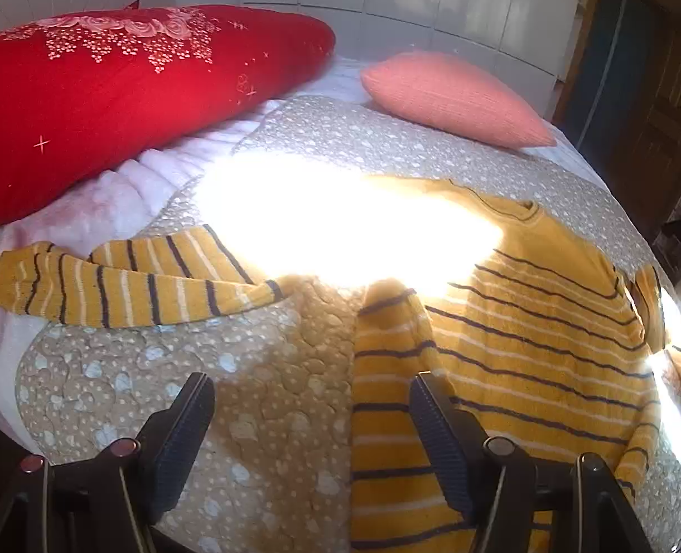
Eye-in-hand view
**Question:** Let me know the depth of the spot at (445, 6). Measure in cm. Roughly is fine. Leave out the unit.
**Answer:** 152

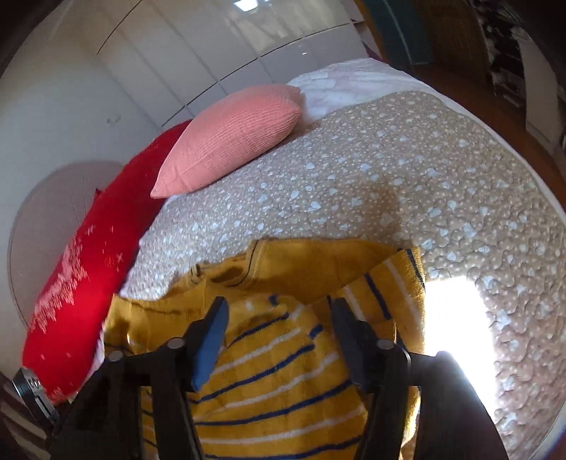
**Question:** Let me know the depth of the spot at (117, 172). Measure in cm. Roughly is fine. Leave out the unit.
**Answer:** 138

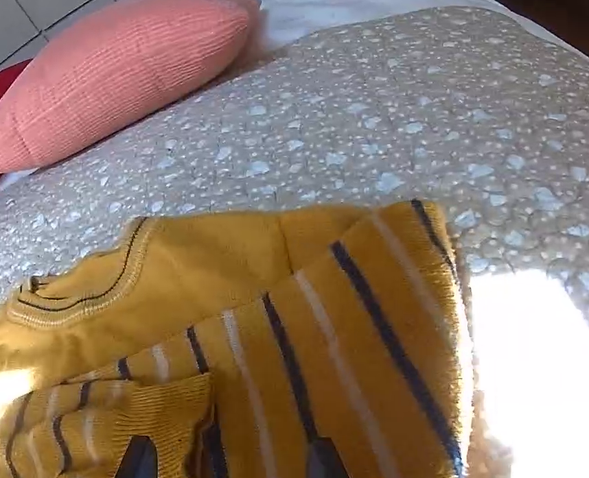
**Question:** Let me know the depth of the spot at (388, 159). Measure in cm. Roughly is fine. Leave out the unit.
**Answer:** 27

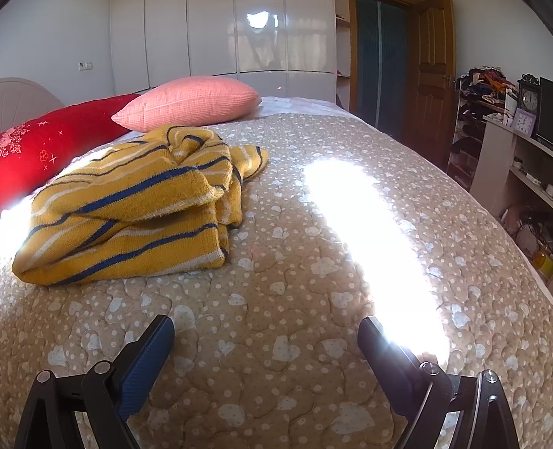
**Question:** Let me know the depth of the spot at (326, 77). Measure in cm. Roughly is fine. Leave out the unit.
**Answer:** 183

